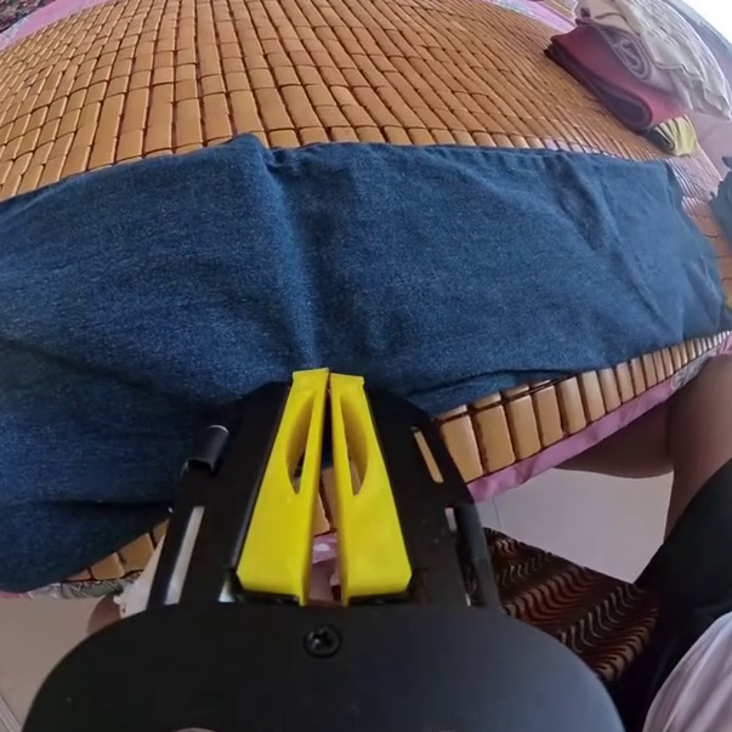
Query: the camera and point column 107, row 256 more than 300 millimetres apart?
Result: No.
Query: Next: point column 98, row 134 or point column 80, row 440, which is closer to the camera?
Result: point column 80, row 440
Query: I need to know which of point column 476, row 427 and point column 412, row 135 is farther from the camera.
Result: point column 412, row 135
